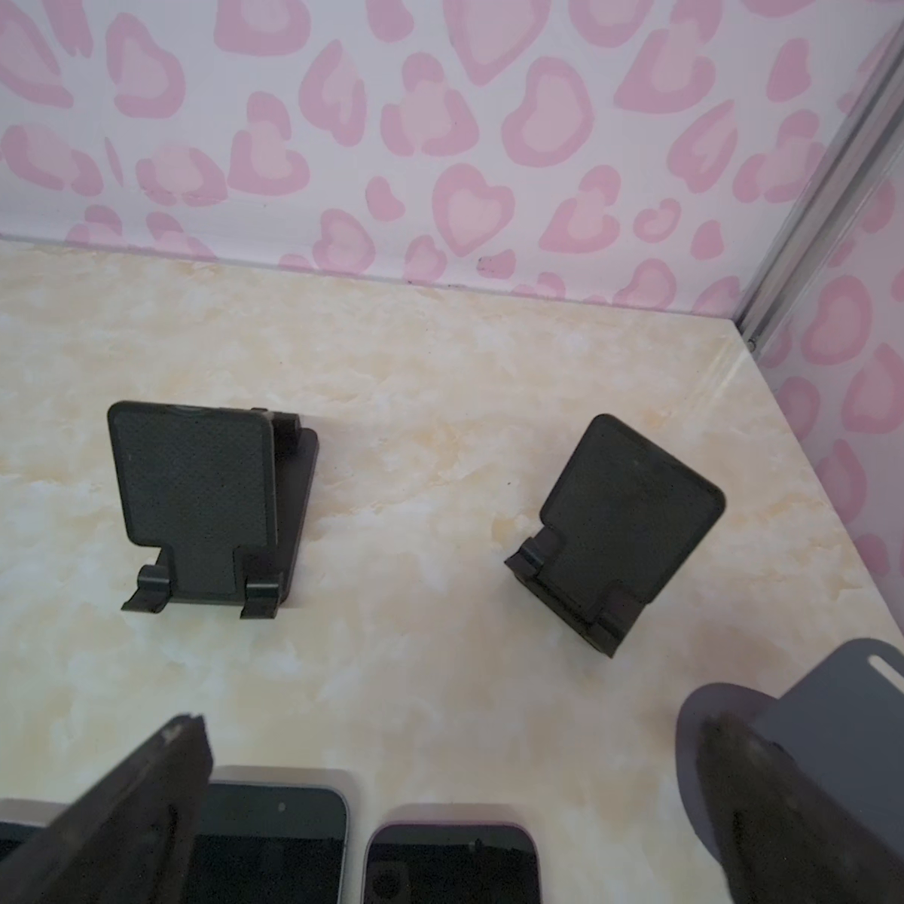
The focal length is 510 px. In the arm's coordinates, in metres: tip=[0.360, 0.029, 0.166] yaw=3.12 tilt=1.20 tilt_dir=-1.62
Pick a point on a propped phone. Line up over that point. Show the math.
Propped phone: at (432, 861)
Going straight down, the gripper lands at: (410, 848)
Gap right in the image ~ 0.009 m
Gap up in the image ~ -0.005 m
Image right, in the arm's axes = (cos(yaw), sin(yaw)) = (cos(3.12), sin(3.12)) = (-1.000, 0.022)
Image up, in the arm's axes = (-sin(yaw), cos(yaw)) = (-0.022, -1.000)
Move = gap right * image right + gap up * image up = 0.009 * (-1.000, 0.022) + (-0.005) * (-0.022, -1.000) = (-0.009, 0.005) m
New position = tip + move = (0.360, 0.029) + (-0.009, 0.005) = (0.351, 0.034) m
Length of the move = sqrt((-0.009)**2 + 0.005**2) = 0.010 m
Already lined up (within 0.02 m)? 0.010 < 0.02, so yes
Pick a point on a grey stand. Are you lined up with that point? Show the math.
Grey stand: at (863, 742)
Going straight down, the gripper lands at: (410, 848)
Gap right in the image ~ 0.159 m
Gap up in the image ~ 0.022 m
Image right, in the arm's axes = (cos(yaw), sin(yaw)) = (cos(3.12), sin(3.12)) = (-1.000, 0.022)
Image up, in the arm's axes = (-sin(yaw), cos(yaw)) = (-0.022, -1.000)
Move = gap right * image right + gap up * image up = 0.159 * (-1.000, 0.022) + 0.022 * (-0.022, -1.000) = (-0.159, -0.019) m
New position = tip + move = (0.360, 0.029) + (-0.159, -0.019) = (0.201, 0.010) m
Length of the move = sqrt((-0.159)**2 + (-0.019)**2) = 0.160 m
Lined up (within 0.02 m)? 0.160 >= 0.02, so no
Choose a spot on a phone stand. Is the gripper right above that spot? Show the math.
Phone stand: at (627, 513)
Going straight down, the gripper lands at: (410, 848)
Gap right in the image ~ 0.096 m
Gap up in the image ~ 0.116 m
Image right, in the arm's axes = (cos(yaw), sin(yaw)) = (cos(3.12), sin(3.12)) = (-1.000, 0.022)
Image up, in the arm's axes = (-sin(yaw), cos(yaw)) = (-0.022, -1.000)
Move = gap right * image right + gap up * image up = 0.096 * (-1.000, 0.022) + 0.116 * (-0.022, -1.000) = (-0.099, -0.114) m
New position = tip + move = (0.360, 0.029) + (-0.099, -0.114) = (0.261, -0.085) m
Length of the move = sqrt((-0.099)**2 + (-0.114)**2) = 0.151 m
Lined up (within 0.02 m)? 0.151 >= 0.02, so no
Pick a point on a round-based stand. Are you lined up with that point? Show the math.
Round-based stand: at (718, 698)
Going straight down, the gripper lands at: (410, 848)
Gap right in the image ~ 0.159 m
Gap up in the image ~ 0.060 m
Image right, in the arm's axes = (cos(yaw), sin(yaw)) = (cos(3.12), sin(3.12)) = (-1.000, 0.022)
Image up, in the arm's axes = (-sin(yaw), cos(yaw)) = (-0.022, -1.000)
Move = gap right * image right + gap up * image up = 0.159 * (-1.000, 0.022) + 0.060 * (-0.022, -1.000) = (-0.160, -0.057) m
New position = tip + move = (0.360, 0.029) + (-0.160, -0.057) = (0.200, -0.028) m
Length of the move = sqrt((-0.160)**2 + (-0.057)**2) = 0.170 m
Lined up (within 0.02 m)? 0.170 >= 0.02, so no
